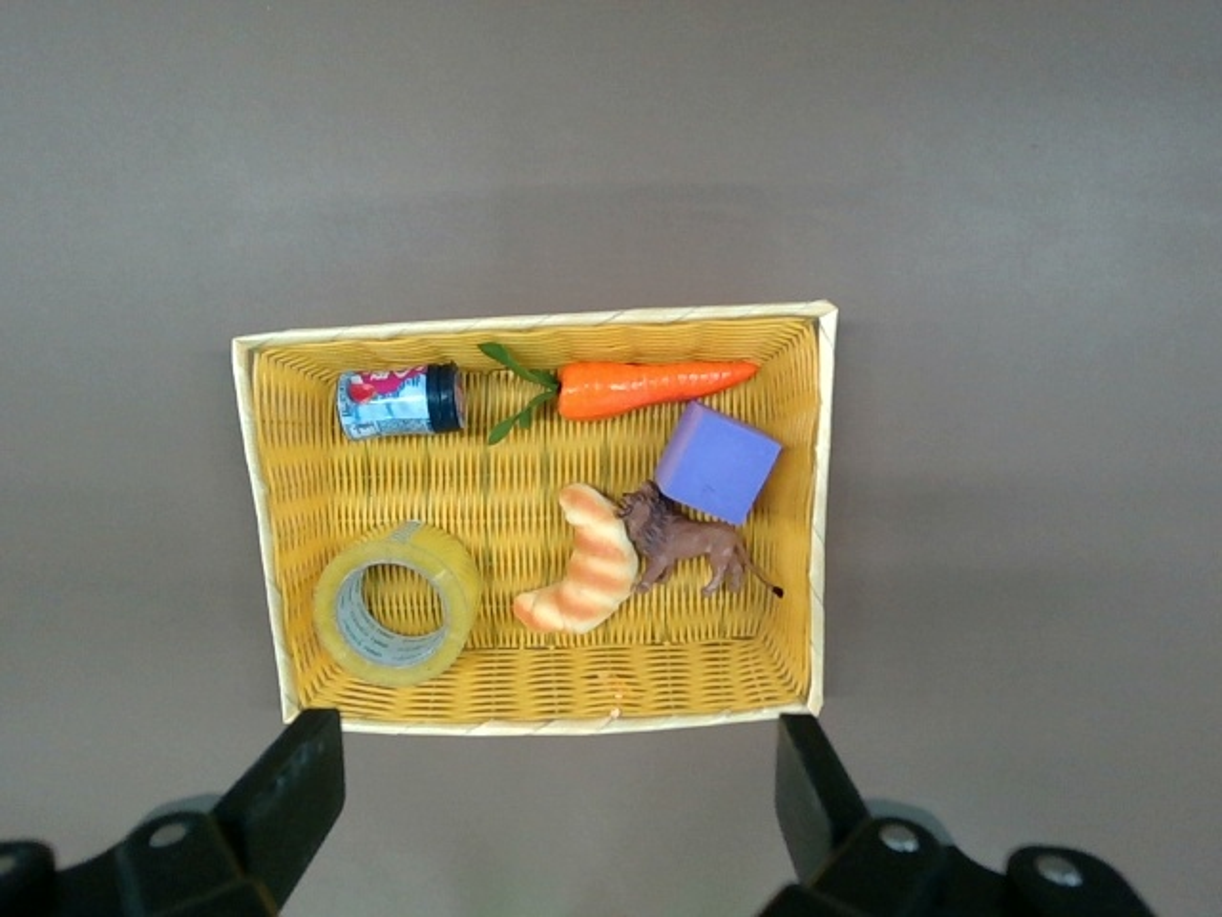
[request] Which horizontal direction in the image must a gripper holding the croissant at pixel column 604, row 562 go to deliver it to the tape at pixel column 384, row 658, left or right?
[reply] left
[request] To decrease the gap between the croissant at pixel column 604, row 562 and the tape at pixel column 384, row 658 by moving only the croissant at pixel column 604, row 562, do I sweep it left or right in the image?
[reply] left
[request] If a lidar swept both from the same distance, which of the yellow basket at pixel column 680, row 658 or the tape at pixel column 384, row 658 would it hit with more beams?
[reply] the yellow basket
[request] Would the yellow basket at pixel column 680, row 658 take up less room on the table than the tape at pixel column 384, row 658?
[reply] no
